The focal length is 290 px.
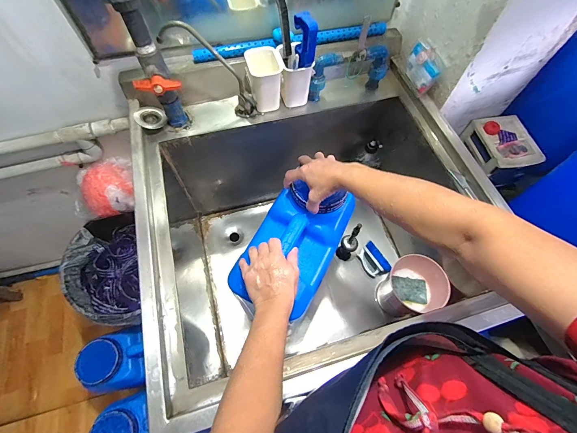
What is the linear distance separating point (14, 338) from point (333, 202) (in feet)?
4.849

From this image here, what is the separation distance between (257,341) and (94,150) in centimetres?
73.6

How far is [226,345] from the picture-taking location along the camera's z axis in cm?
82.7

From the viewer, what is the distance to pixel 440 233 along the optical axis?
359 millimetres

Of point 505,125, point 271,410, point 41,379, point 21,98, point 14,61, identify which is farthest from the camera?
point 41,379

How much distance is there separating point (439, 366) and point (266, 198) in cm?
83.8

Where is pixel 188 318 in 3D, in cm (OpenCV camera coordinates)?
(-29.7, 30.3, 86.8)

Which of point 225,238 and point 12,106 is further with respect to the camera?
point 225,238

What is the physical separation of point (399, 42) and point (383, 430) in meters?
0.854

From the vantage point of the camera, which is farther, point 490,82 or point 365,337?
point 490,82

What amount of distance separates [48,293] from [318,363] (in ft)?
4.509

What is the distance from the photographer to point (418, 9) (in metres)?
0.706

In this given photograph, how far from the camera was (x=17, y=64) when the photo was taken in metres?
0.606

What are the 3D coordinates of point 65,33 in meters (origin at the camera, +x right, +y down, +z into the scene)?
(-0.455, -0.375, 0.598)

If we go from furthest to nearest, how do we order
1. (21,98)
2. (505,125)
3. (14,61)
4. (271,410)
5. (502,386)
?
(505,125), (21,98), (14,61), (271,410), (502,386)

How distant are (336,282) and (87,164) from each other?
0.821 meters

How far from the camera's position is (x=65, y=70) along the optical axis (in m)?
0.650

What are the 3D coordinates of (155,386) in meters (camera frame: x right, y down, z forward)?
(-0.193, 0.248, 0.425)

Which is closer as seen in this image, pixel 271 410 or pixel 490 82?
pixel 271 410

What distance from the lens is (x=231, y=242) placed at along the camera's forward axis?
0.964 m

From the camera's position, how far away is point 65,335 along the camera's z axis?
1.216 m

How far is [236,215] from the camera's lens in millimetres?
1018

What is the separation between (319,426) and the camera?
0.794 feet
